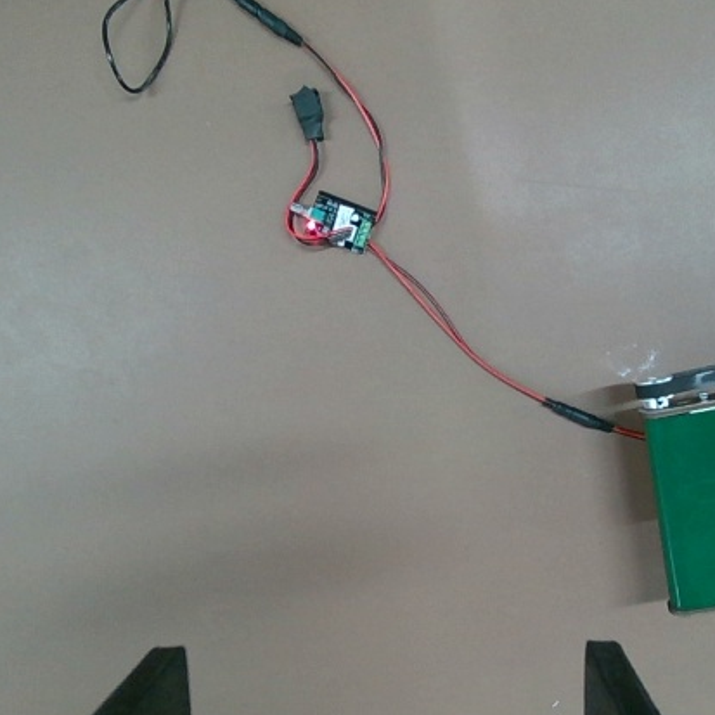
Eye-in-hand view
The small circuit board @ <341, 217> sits 0.523 m from the camera.
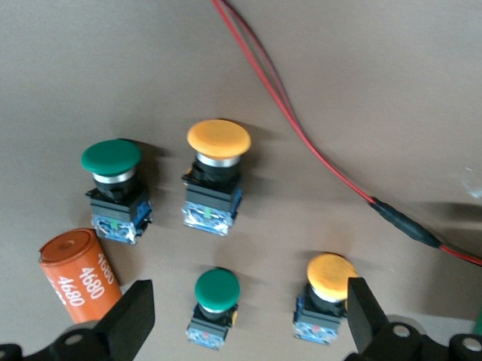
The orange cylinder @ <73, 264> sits 0.275 m from the camera.
